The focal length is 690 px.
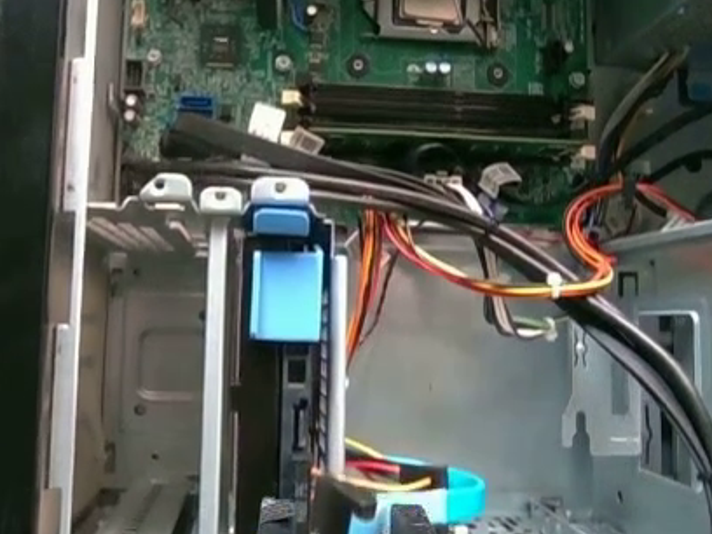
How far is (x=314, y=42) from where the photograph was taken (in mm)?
354

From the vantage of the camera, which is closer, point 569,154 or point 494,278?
point 494,278

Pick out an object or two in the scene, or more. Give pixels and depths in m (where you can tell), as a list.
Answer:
- blue data cable (417, 492)
- disk (271, 426): 0.205 m

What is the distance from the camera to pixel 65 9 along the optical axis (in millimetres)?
186

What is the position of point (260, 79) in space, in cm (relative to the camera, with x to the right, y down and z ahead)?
(-4.9, -9.6, 34.9)

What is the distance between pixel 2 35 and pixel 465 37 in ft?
0.802

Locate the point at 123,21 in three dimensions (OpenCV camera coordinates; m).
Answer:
(-0.118, -0.125, 0.341)

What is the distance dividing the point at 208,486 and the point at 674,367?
17.0 cm

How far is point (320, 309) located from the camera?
0.207 m

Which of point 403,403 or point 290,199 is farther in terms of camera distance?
point 403,403

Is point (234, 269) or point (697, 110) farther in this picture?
point (697, 110)

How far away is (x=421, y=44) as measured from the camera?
0.363 meters

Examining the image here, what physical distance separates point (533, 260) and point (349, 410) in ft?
0.423

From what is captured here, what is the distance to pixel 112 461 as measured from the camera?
0.336 m

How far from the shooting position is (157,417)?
1.123ft

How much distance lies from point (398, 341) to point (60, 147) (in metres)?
0.223

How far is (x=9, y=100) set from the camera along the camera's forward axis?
0.180 metres

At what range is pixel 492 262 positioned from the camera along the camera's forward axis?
1.009ft
